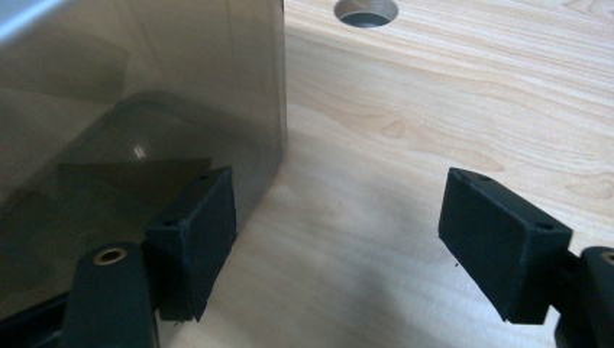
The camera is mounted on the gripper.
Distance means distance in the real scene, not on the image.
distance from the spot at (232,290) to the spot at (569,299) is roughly 11 cm
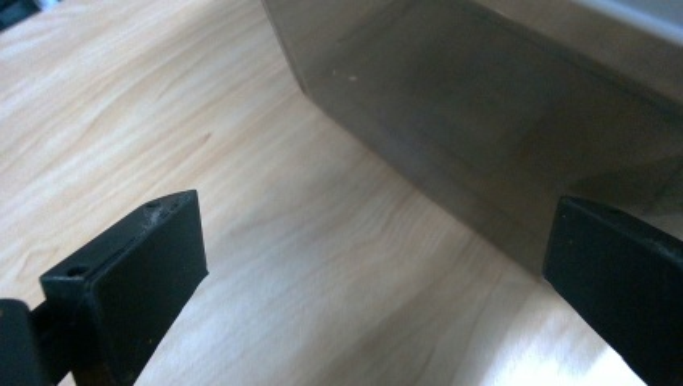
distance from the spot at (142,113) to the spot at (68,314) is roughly 18 cm
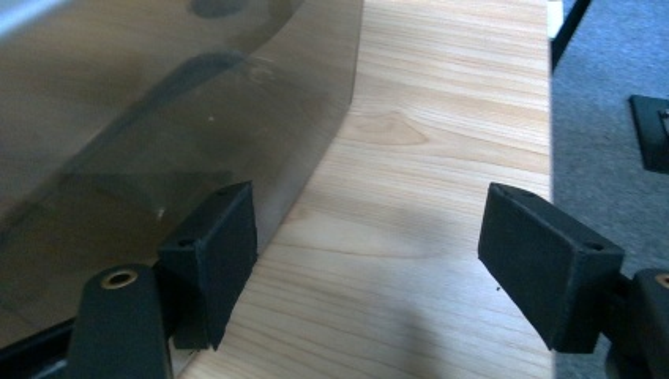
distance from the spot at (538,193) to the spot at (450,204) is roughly 4 cm
